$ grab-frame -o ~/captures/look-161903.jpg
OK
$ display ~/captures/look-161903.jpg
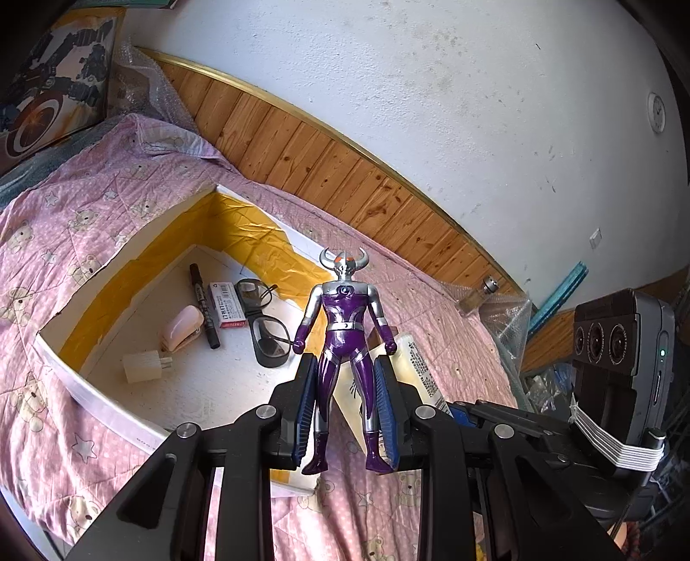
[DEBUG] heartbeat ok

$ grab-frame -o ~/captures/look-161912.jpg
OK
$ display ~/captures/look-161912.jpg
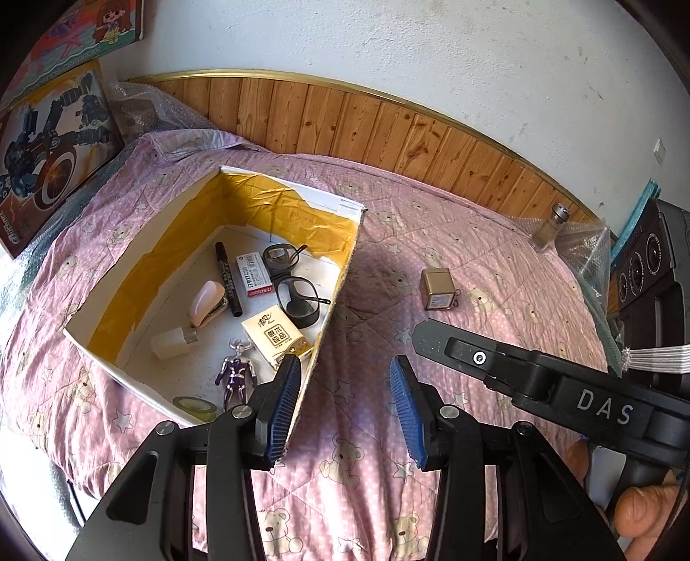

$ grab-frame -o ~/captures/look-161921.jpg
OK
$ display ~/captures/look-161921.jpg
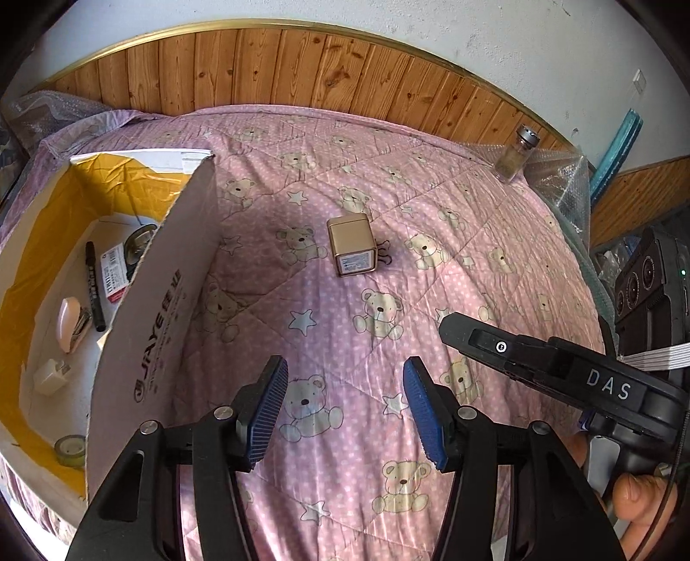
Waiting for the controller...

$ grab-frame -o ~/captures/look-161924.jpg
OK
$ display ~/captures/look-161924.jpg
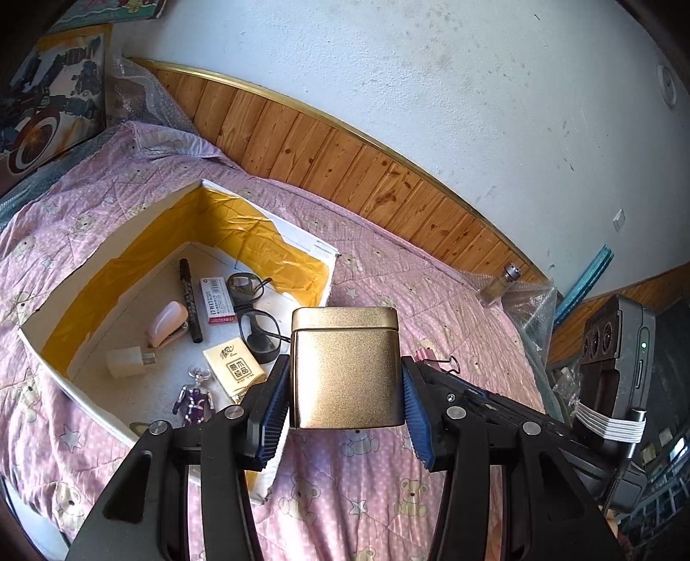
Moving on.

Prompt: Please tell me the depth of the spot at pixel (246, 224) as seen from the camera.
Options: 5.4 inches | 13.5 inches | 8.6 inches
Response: 13.5 inches

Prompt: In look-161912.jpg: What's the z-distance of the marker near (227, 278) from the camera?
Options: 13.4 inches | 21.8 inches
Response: 13.4 inches

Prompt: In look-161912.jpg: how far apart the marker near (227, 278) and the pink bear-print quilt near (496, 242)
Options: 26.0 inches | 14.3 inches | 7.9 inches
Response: 26.0 inches

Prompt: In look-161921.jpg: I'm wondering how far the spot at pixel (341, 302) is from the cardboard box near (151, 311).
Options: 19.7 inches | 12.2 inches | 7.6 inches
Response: 7.6 inches

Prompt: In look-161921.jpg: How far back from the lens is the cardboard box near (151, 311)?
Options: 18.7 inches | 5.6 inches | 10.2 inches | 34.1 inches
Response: 5.6 inches

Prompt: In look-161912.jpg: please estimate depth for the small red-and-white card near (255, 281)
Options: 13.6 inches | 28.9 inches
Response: 13.6 inches

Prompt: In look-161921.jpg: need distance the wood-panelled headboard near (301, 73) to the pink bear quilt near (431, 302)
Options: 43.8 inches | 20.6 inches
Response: 20.6 inches

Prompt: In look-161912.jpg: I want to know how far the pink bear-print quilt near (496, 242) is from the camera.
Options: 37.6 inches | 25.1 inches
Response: 25.1 inches

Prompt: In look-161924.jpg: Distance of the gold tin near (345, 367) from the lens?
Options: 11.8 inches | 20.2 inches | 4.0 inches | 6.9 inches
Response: 4.0 inches

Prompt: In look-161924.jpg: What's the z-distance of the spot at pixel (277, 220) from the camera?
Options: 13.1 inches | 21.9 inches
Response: 13.1 inches

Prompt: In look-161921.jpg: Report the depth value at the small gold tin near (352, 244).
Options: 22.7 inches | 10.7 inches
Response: 10.7 inches

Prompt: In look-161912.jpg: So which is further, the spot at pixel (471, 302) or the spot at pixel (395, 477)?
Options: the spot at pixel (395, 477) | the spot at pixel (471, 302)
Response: the spot at pixel (471, 302)

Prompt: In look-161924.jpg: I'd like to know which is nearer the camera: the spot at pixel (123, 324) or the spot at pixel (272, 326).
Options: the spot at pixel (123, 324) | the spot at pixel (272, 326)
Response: the spot at pixel (123, 324)

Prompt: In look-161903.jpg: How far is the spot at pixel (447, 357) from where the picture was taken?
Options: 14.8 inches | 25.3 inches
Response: 25.3 inches

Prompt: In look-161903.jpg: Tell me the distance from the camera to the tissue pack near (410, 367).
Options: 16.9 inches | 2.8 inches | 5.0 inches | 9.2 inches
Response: 5.0 inches

